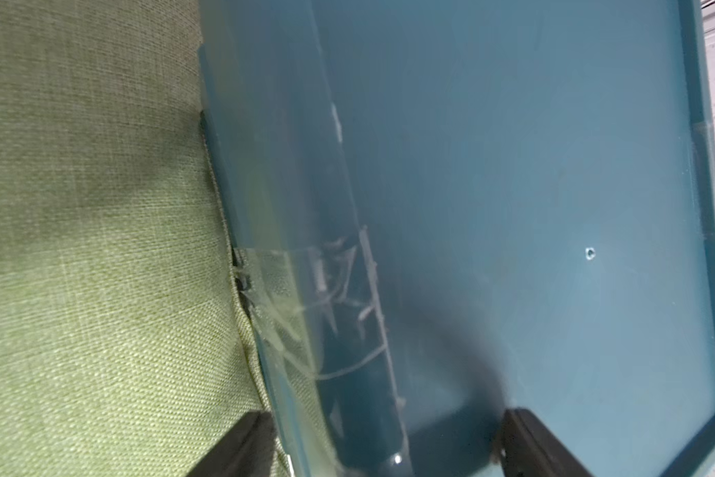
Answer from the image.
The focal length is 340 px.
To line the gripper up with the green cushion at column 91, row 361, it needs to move 11.6 cm left.
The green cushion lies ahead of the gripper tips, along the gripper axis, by 3.5 cm.
